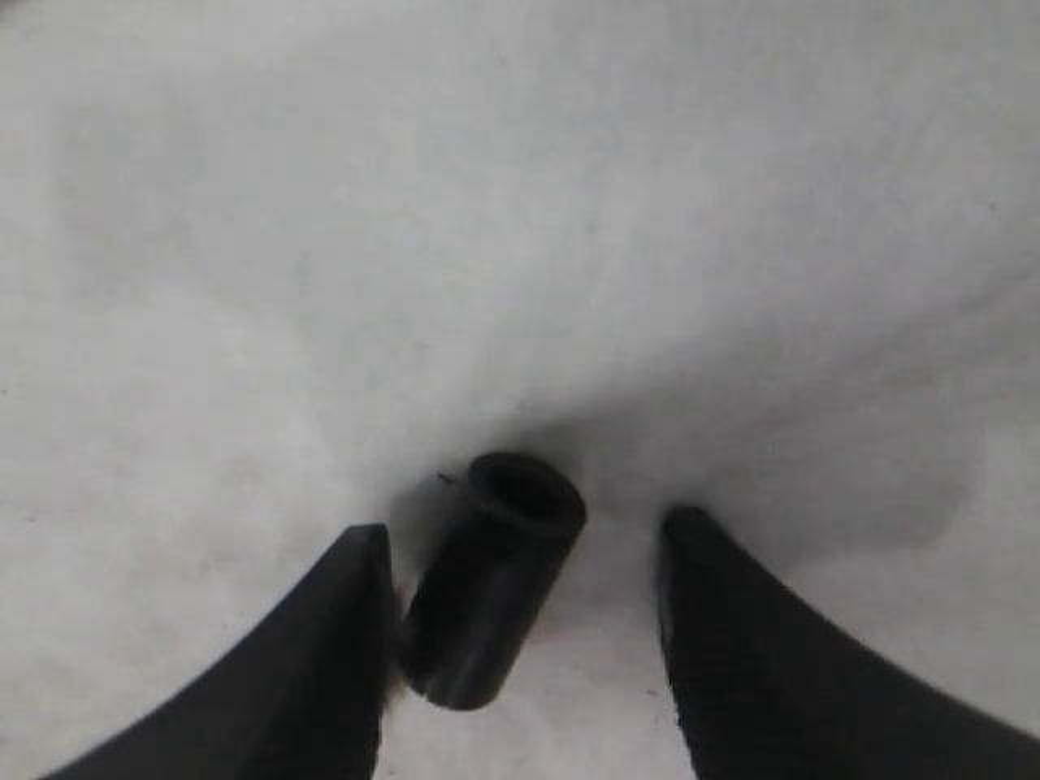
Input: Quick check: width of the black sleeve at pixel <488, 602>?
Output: 0.017 m
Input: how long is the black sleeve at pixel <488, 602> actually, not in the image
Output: 0.038 m
